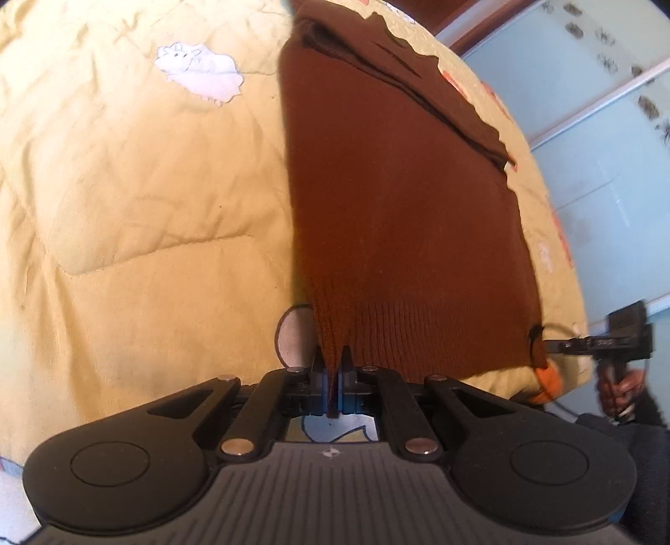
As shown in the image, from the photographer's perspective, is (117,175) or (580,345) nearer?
(117,175)

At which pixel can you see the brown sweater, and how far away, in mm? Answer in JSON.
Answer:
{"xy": [402, 218], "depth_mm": 233}

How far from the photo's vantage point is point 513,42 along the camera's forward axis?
1.047m

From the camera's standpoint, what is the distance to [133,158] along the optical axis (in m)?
0.132

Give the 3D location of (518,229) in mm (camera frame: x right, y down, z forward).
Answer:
(278, -73, 397)

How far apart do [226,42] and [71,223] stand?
0.194 m

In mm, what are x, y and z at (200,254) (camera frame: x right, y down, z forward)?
(-62, -12, 143)

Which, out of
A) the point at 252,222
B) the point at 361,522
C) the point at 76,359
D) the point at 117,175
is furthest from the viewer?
the point at 252,222

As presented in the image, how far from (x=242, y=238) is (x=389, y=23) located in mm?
629

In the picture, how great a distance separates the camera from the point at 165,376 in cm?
11.5

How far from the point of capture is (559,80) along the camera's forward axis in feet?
2.870

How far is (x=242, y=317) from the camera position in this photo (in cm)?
14.7

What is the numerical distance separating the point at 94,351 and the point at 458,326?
0.234 meters

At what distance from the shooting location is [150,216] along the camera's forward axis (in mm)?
131

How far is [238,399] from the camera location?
88 mm

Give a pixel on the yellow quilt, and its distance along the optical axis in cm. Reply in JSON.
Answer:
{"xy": [126, 201], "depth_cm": 12.5}

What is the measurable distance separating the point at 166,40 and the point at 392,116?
0.717ft

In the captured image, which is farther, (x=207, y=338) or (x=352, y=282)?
(x=352, y=282)

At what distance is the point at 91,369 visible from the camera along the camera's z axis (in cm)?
9.6
